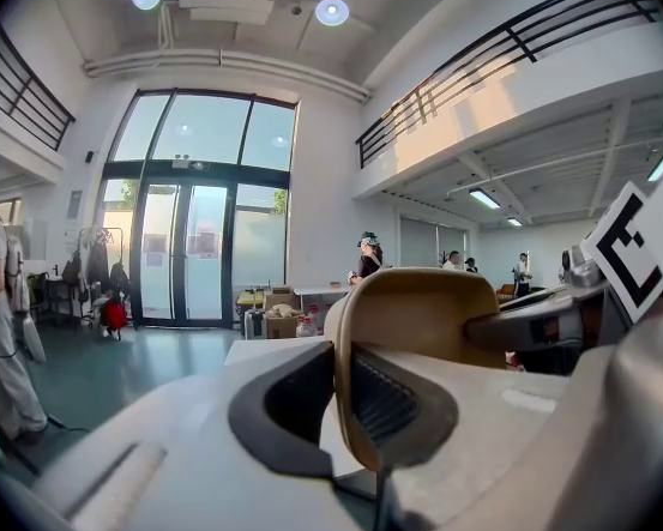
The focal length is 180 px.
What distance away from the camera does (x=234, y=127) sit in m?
2.426

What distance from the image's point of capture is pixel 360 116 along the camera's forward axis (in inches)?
122.23

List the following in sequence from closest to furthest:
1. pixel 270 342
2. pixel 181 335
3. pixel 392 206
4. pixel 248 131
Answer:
pixel 270 342, pixel 181 335, pixel 248 131, pixel 392 206

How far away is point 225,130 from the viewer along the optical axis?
7.787 feet

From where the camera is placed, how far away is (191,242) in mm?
2353

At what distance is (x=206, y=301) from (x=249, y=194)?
183.8cm

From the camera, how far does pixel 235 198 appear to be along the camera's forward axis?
2.575 meters

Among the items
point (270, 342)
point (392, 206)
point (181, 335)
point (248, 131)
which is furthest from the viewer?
point (392, 206)

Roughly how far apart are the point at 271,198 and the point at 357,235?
1633mm

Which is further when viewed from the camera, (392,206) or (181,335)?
(392,206)

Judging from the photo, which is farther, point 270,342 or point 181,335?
point 181,335

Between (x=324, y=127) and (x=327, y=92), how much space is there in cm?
89.1

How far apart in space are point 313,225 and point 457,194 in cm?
288.4

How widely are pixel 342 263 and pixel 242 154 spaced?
254.8 cm

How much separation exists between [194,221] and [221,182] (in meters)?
0.735

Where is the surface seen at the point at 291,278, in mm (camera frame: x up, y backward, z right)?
(-207, -2750, -610)

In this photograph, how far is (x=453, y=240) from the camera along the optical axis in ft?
14.916

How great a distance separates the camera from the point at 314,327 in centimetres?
195.9

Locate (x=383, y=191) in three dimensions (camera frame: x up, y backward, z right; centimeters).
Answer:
(146.2, -329.1, 101.7)

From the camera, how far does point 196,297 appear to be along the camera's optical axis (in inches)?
95.26

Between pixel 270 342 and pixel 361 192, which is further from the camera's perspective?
pixel 361 192

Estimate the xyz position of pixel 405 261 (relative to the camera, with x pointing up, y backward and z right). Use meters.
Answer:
(0.067, -3.790, 1.635)

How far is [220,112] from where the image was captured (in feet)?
7.482
